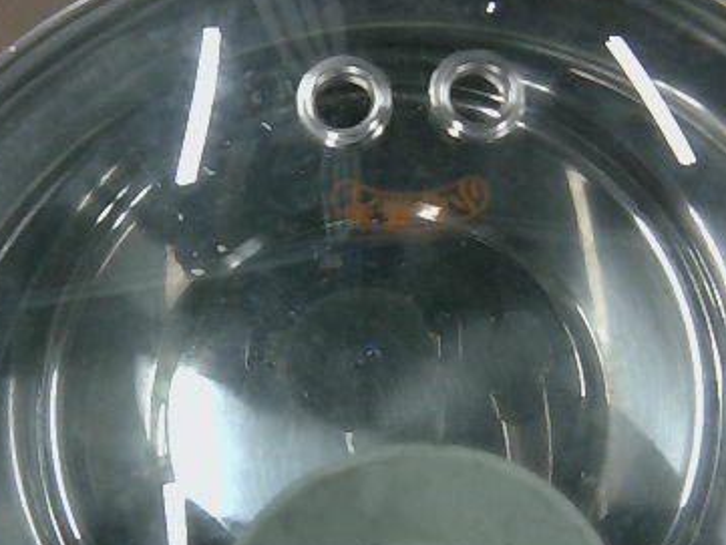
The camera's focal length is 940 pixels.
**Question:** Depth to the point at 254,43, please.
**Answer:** 18.6 centimetres

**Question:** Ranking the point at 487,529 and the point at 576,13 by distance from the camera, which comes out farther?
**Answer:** the point at 576,13

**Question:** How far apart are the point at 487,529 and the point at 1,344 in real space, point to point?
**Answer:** 11.2 centimetres

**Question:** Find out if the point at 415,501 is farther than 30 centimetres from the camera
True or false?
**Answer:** false

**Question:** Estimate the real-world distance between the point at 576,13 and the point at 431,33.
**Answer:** 2.8 centimetres

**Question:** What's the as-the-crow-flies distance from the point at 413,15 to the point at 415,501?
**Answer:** 9.3 centimetres

